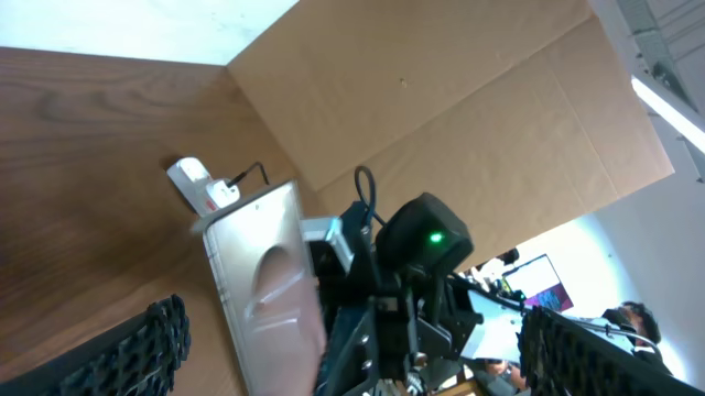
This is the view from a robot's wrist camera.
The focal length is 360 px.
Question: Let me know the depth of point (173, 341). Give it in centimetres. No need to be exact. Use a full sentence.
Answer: In camera coordinates, point (173, 341) has a depth of 9 cm.

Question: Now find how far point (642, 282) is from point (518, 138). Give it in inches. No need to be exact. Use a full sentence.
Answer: A string stretched from point (518, 138) to point (642, 282) would measure 138 in.

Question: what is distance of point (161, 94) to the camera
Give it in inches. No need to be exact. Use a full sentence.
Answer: From where the picture was taken, point (161, 94) is about 26 in away.

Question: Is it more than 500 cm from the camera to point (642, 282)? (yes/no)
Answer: No

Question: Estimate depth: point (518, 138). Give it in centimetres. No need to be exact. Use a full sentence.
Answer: In camera coordinates, point (518, 138) has a depth of 85 cm.

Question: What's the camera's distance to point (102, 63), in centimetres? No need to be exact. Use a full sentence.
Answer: The distance between the lens and point (102, 63) is 56 cm.

